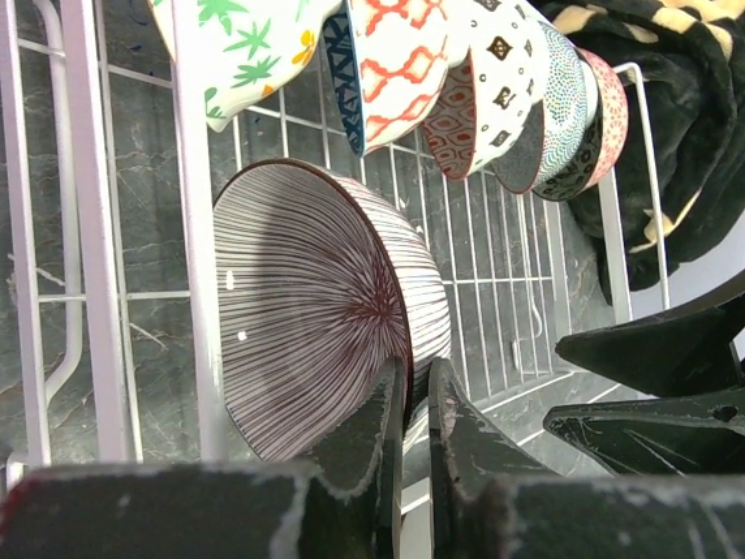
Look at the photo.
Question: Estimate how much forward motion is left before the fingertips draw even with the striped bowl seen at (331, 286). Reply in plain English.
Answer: Looking down the gripper's axis, the fingertips are behind the striped bowl seen at (331, 286) by 4.1 cm.

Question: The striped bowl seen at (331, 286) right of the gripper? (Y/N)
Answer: N

